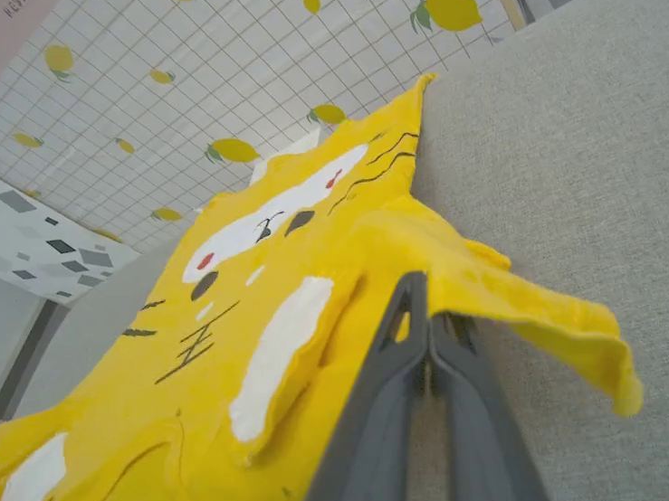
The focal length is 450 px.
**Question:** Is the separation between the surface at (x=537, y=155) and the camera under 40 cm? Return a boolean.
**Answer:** True

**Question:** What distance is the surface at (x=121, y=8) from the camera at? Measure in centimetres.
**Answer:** 86.7 cm

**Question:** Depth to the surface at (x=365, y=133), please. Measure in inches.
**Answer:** 15.2 in

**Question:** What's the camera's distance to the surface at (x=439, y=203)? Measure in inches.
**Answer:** 10.7 in

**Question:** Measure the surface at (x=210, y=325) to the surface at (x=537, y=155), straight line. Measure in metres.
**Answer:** 0.247 m

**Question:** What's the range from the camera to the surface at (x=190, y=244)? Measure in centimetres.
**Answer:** 49.6 cm

